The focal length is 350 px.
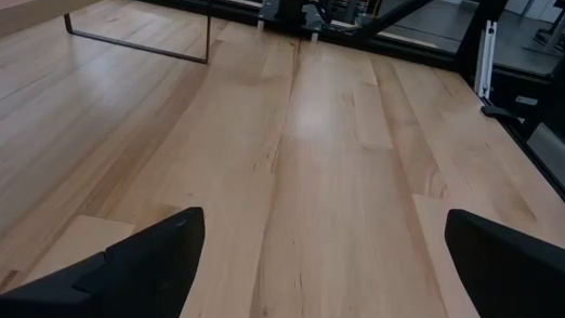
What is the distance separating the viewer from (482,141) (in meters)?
0.48

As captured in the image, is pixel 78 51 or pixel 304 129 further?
pixel 78 51

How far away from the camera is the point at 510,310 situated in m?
0.08

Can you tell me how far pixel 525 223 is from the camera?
0.35 meters

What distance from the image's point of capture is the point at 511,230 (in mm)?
85

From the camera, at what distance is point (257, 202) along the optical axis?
0.30 m

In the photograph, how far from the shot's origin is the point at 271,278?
0.795 feet

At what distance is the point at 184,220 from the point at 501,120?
612mm

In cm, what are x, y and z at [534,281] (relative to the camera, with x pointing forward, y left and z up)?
(7.1, -5.3, -2.6)

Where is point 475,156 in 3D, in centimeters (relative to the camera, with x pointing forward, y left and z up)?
(44.3, -25.1, 0.4)

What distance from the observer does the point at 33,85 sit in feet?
1.26

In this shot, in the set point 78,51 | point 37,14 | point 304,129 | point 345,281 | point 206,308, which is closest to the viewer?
point 37,14

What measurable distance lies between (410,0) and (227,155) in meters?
0.54

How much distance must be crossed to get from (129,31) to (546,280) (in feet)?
2.02

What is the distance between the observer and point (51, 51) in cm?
45.8

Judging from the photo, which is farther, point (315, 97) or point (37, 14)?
point (315, 97)

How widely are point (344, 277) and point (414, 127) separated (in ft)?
0.96

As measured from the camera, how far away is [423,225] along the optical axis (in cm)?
31.7

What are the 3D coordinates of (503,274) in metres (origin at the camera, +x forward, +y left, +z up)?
(0.079, -0.052, -0.027)

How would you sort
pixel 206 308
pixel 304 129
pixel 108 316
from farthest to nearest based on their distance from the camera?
pixel 304 129, pixel 206 308, pixel 108 316

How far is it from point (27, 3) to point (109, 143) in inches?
6.82

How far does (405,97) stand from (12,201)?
20.12 inches

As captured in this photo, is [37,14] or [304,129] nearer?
[37,14]
